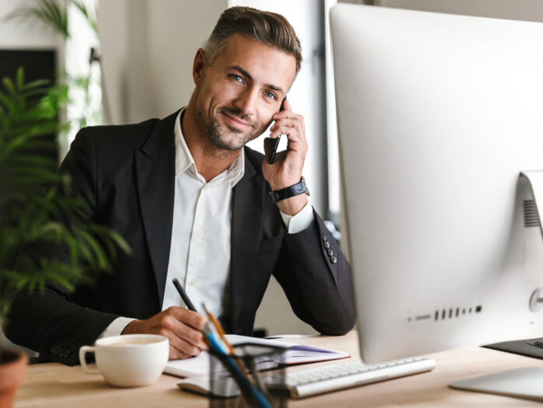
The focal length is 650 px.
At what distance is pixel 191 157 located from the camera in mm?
1573

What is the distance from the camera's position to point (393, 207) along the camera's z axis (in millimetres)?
773

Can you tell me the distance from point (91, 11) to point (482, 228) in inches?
183

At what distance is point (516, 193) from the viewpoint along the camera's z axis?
849 mm

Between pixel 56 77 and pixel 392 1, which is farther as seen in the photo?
pixel 56 77

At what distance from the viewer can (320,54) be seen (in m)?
2.73

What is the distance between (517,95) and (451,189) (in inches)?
6.5

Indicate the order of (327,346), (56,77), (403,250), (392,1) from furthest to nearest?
(56,77) > (392,1) > (327,346) > (403,250)

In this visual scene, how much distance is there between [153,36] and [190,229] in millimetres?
1973

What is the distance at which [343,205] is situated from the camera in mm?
765

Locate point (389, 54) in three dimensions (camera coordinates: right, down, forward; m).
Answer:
(0.14, -0.18, 0.78)

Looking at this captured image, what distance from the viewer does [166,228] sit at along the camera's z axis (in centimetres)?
143

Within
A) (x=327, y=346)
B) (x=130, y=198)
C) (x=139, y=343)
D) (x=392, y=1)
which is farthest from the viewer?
(x=392, y=1)

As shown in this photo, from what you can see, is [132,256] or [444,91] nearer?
[444,91]

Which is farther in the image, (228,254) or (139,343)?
(228,254)

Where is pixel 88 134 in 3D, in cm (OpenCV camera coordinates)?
(-43, -16, 152)

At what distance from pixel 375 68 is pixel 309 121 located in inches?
76.4

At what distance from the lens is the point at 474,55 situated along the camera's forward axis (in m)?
0.82

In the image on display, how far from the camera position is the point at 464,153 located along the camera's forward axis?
2.66ft

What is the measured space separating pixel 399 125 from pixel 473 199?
0.14 metres

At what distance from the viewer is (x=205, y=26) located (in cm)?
265

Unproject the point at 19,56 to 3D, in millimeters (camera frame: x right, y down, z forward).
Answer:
(-2110, -1236, 5490)

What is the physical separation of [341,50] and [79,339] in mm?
671
